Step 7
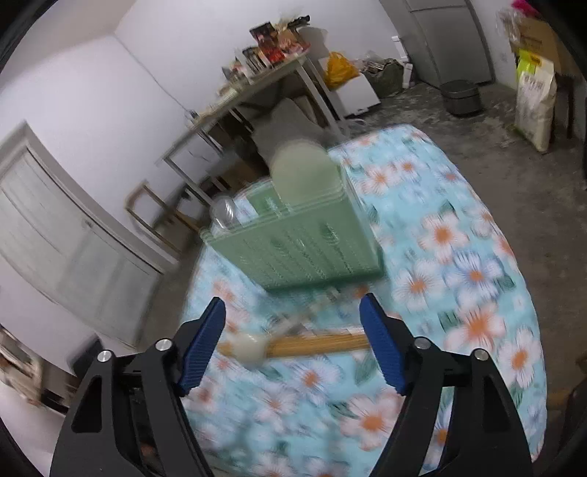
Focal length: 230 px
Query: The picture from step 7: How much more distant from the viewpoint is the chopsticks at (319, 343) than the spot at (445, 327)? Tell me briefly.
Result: Estimated 0.063 m.
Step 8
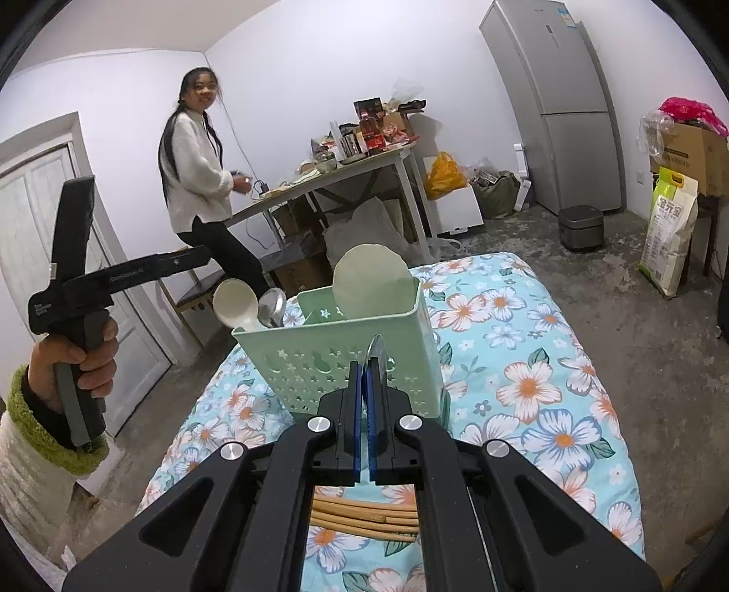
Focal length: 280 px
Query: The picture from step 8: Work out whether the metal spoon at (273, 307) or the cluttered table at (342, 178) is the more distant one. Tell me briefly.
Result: The cluttered table is the more distant one.
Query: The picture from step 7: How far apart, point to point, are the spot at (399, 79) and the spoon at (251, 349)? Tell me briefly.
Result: Straight line: 2.271 m.
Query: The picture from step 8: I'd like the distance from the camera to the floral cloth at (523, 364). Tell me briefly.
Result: It's roughly 0.254 m from the lens.
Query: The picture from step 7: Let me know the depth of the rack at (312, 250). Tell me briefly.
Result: The rack at (312, 250) sits about 0.243 m away.
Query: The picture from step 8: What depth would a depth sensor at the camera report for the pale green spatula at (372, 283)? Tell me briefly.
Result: Estimated at 0.234 m.
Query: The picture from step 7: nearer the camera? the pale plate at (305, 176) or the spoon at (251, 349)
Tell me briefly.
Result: That would be the pale plate.
